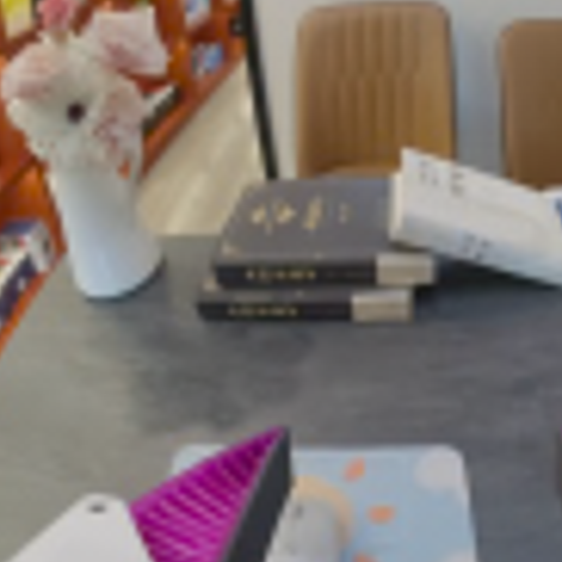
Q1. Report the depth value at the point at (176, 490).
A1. 12.6 centimeters

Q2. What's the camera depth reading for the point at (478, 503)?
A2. 38.0 centimeters

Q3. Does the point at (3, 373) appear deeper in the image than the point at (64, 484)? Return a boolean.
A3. true

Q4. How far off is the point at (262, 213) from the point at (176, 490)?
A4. 53.2 centimeters

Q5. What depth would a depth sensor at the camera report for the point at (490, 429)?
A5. 43.0 centimeters

